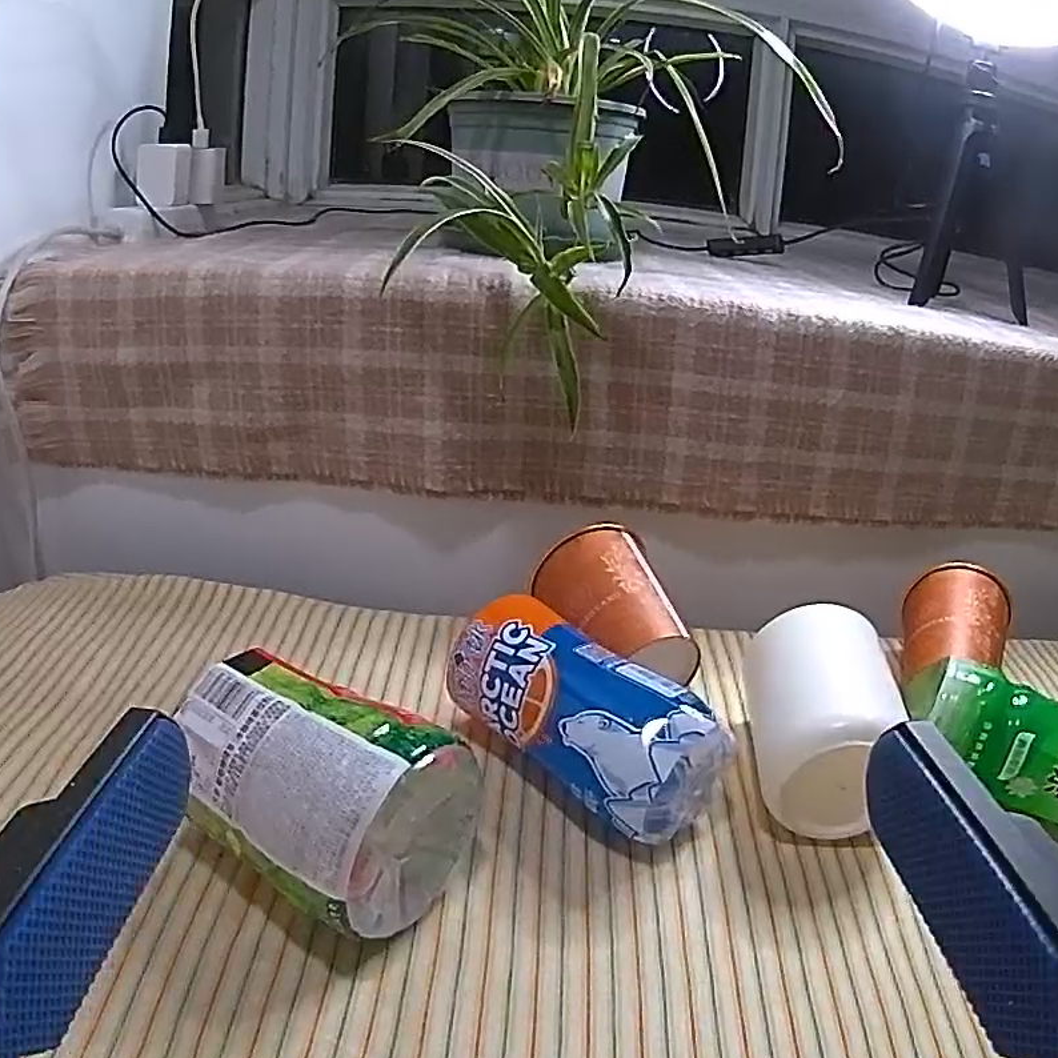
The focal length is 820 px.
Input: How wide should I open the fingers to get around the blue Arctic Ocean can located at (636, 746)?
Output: Close to 2.2 inches.
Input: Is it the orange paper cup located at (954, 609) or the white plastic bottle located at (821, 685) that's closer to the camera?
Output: That would be the white plastic bottle.
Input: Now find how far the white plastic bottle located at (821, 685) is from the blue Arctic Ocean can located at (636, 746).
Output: 3.5 inches
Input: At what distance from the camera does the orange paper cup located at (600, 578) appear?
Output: Its depth is about 16.4 inches.
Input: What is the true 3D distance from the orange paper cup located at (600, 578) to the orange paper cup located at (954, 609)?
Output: Roughly 7.9 inches in a straight line.
